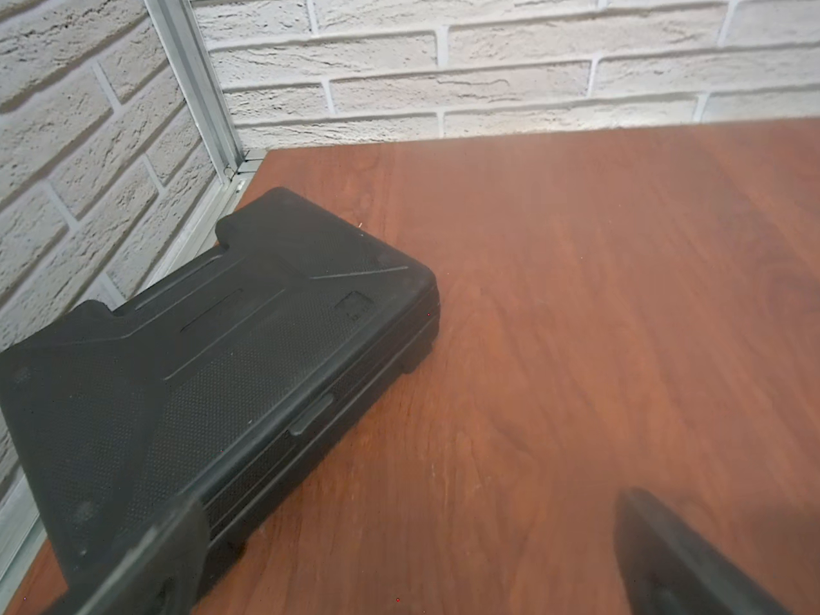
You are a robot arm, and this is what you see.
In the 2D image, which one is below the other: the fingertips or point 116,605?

point 116,605

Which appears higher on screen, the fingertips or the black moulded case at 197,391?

the black moulded case at 197,391

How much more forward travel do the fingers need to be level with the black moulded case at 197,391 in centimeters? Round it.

12 cm

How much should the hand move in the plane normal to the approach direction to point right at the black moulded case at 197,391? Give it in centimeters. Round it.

left by 12 cm, down by 8 cm

